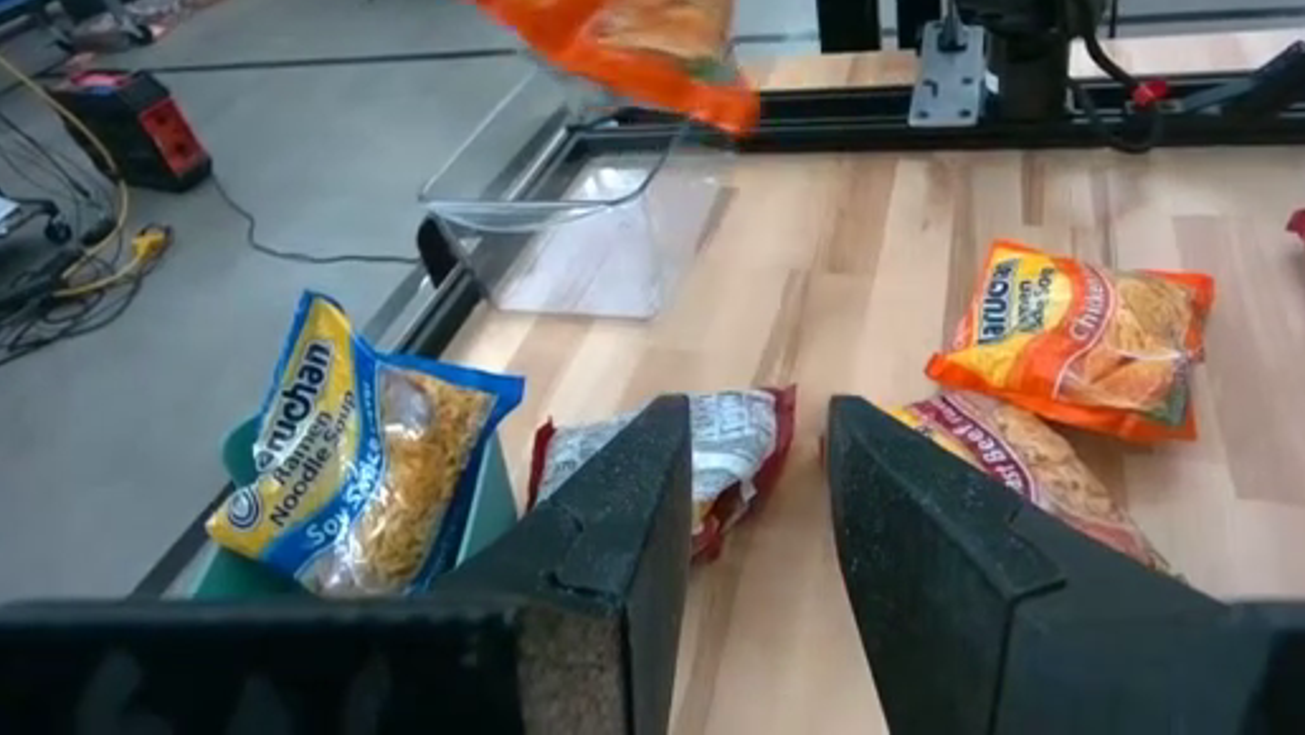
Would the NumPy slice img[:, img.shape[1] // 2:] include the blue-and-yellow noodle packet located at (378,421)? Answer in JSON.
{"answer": "no"}
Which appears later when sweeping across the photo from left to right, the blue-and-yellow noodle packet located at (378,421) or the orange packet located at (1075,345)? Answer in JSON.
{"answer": "the orange packet"}
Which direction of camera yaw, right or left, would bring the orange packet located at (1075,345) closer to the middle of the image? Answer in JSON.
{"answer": "right"}
